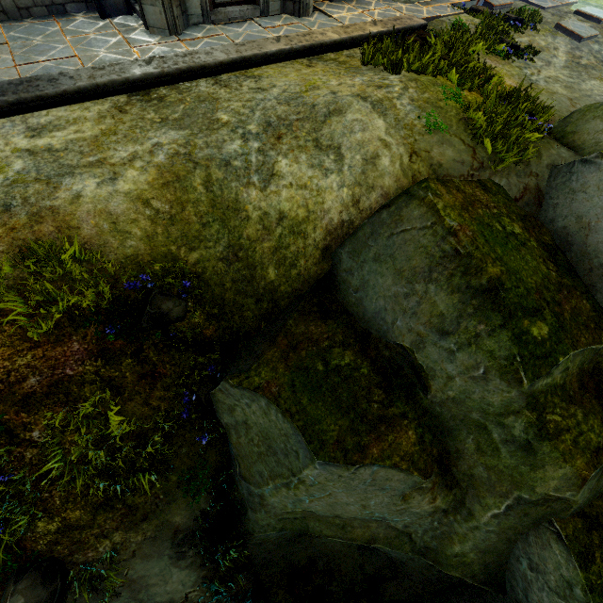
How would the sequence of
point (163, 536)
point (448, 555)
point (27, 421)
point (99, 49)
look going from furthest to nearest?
point (99, 49) → point (163, 536) → point (448, 555) → point (27, 421)

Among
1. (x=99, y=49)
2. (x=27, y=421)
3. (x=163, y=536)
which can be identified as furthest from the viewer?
(x=99, y=49)

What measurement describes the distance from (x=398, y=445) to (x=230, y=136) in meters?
5.58

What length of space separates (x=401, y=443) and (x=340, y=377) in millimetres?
1149

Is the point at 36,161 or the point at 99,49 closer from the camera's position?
the point at 36,161

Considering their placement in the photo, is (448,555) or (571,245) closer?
(448,555)

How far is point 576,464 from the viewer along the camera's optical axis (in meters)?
3.29

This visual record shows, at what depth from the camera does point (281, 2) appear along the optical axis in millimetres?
8109

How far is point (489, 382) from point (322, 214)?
11.5 ft

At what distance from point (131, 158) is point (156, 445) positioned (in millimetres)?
4576

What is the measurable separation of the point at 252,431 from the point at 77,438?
222cm

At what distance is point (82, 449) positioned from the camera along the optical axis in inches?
148

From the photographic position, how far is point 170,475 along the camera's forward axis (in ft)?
15.5

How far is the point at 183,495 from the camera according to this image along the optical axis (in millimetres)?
4914

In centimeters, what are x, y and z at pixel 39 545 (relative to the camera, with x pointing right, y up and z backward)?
(-313, -291, -360)

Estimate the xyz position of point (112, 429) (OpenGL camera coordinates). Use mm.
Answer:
(-2449, -1655, -3908)

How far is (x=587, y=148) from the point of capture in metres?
5.65

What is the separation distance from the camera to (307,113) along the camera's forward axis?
5535 mm

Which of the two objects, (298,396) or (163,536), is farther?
(163,536)

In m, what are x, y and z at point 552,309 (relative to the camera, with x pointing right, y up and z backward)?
(3.04, -0.10, -3.64)

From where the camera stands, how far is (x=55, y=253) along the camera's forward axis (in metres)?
3.90

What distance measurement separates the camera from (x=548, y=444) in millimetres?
3420

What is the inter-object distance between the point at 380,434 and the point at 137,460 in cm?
340
